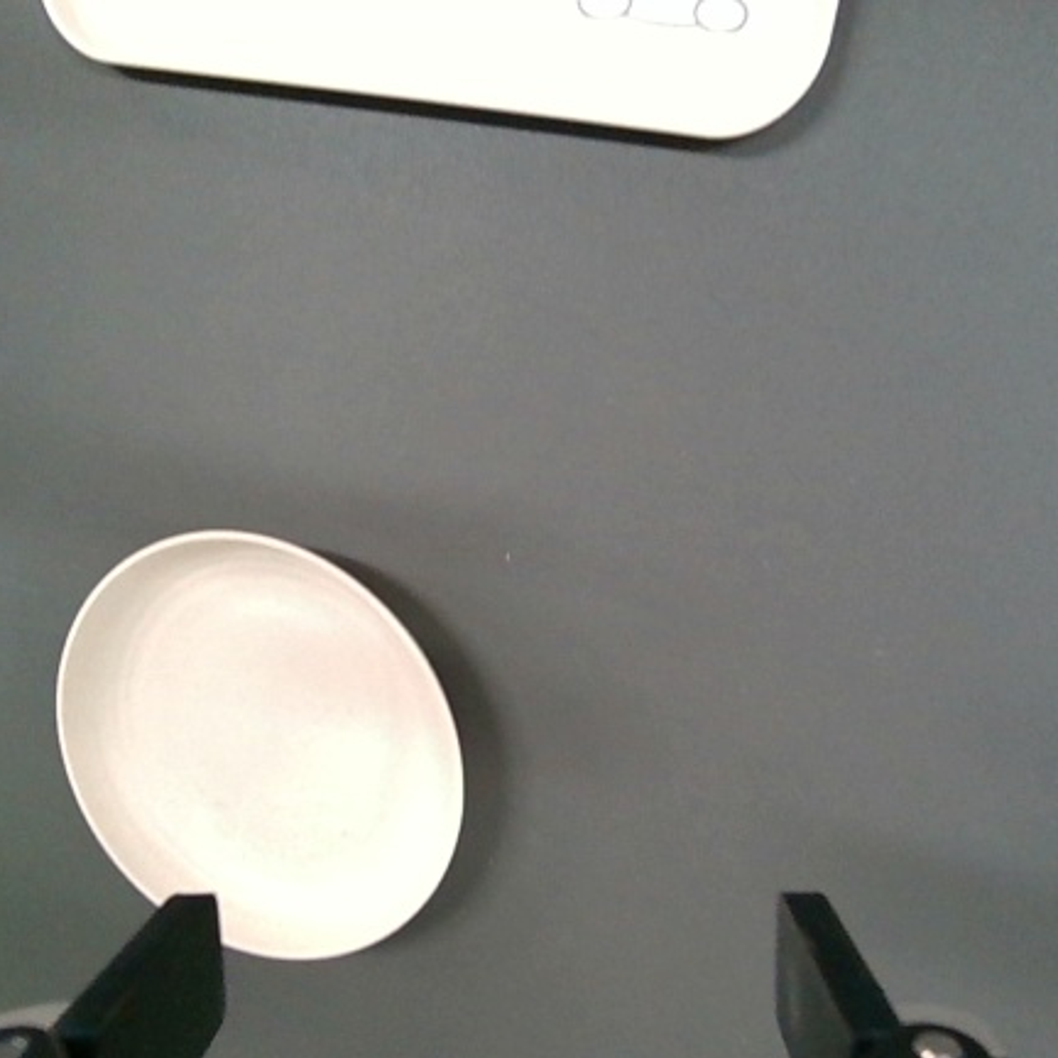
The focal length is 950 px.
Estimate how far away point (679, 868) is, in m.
0.40
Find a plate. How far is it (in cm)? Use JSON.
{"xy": [260, 748], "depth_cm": 43.3}
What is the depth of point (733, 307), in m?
0.34
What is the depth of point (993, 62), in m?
0.30
